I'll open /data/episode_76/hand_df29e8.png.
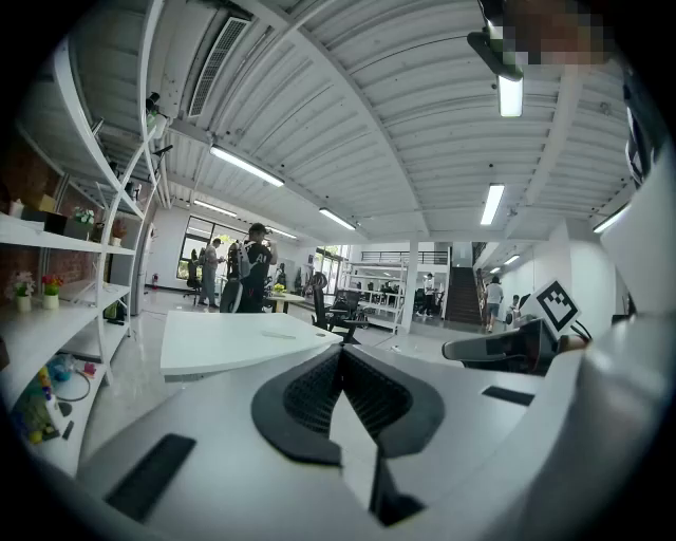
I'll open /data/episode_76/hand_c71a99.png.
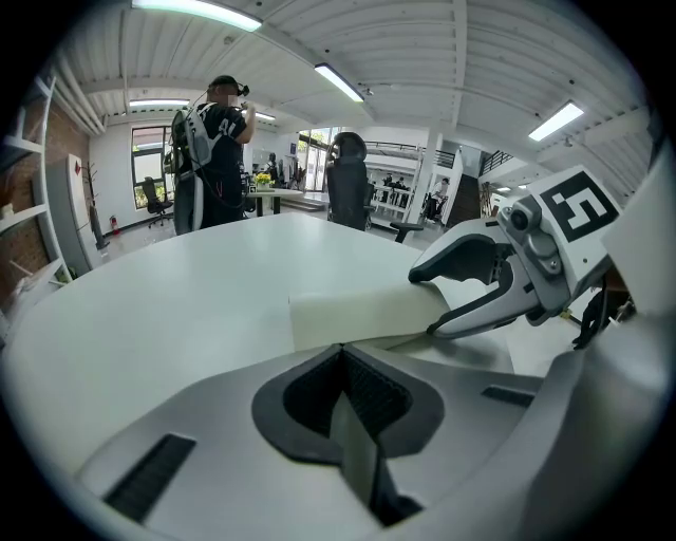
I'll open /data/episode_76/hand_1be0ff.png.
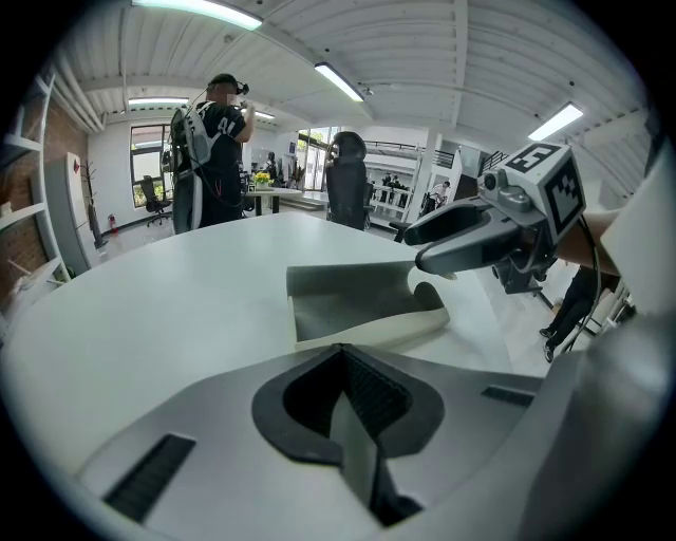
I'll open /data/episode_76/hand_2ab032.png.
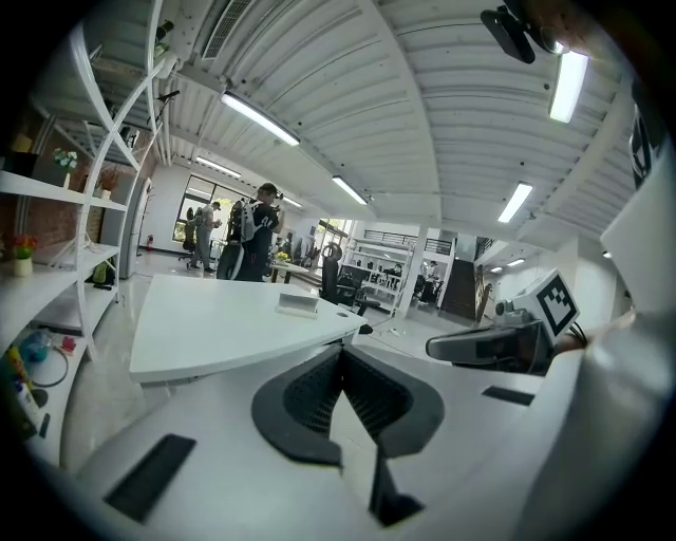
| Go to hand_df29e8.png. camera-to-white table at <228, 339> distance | 0.54 m |
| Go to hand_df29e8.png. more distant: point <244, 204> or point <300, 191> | point <244, 204> |
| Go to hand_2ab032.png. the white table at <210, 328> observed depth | 0.32 m |
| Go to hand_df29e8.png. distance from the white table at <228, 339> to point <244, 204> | 4.23 m |
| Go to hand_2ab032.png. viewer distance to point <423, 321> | 3.86 m |
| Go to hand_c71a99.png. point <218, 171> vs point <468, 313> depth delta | 0.69 m |
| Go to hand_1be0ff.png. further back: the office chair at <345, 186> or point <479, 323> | the office chair at <345, 186> |
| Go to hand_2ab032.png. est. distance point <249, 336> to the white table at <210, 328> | 0.10 m |
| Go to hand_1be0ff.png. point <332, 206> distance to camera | 1.08 m |
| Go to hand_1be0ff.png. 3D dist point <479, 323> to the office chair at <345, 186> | 0.83 m |
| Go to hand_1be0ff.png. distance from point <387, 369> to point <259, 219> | 0.48 m |
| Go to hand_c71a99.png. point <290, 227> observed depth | 0.40 m |
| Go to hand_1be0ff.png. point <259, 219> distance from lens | 0.43 m |
